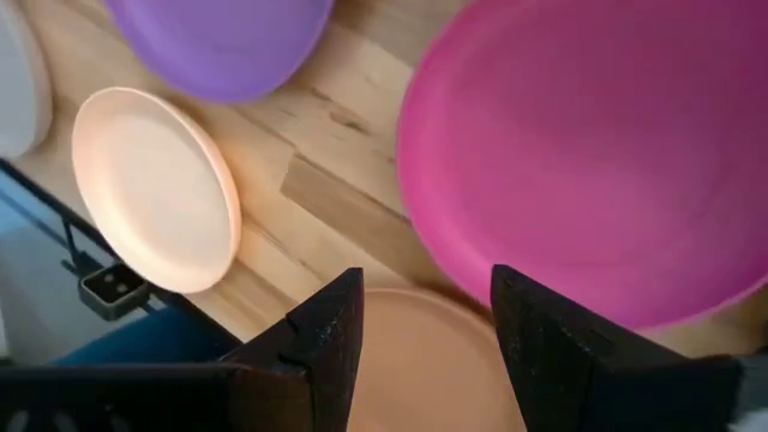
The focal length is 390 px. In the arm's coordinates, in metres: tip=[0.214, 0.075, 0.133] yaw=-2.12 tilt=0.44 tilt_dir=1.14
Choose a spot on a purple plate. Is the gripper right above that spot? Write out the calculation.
Purple plate: at (225, 47)
Spot straight below the gripper: (514, 160)
Gap right in the picture: about -0.203 m
Gap up in the picture: about 0.062 m
Picture right, in the arm's axes = (cos(yaw), sin(yaw)) = (cos(-2.12), sin(-2.12)) = (-0.522, -0.853)
Picture up, in the arm's axes = (-sin(yaw), cos(yaw)) = (0.853, -0.522)
Move = gap right * picture right + gap up * picture up = -0.203 * (-0.522, -0.853) + 0.062 * (0.853, -0.522) = (0.159, 0.141) m
Goal = tip + move = (0.214, 0.075) + (0.159, 0.141) = (0.373, 0.216) m
Length of the move = sqrt(0.159^2 + 0.141^2) = 0.213 m
Lined up (within 0.02 m)? 0.213 >= 0.02, so no
